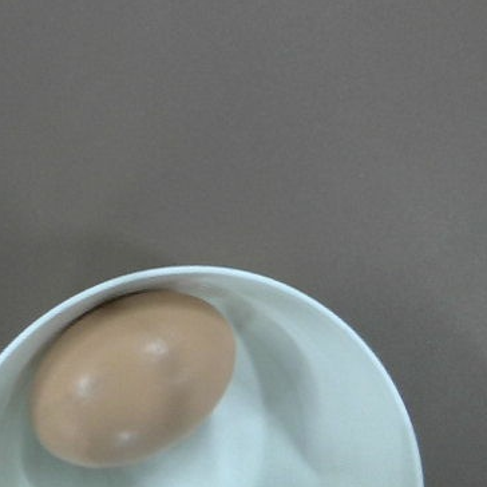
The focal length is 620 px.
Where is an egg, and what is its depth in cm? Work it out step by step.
Pixel: (138, 371)
Edges: (35, 432), (227, 322)
Apparent span = √((227 − 35)² + (432 − 322)²) = 221 px
True span ≈ 5.6 cm
Depth = focal length × true span ÷ apparent span = 620 × 5.6 ÷ 221 = 15.7 cm
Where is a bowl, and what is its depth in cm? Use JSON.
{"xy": [307, 431], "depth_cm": 18.0}
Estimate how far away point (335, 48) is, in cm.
20.9
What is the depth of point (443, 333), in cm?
21.0
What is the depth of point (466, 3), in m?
0.216
